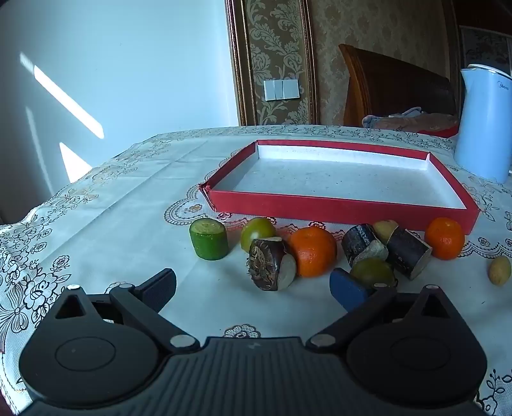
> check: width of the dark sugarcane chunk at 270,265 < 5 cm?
Yes
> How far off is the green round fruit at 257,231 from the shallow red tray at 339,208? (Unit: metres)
0.088 m
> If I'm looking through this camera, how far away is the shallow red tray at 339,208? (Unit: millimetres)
228 mm
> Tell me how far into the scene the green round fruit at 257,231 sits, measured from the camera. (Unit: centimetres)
20.1 cm
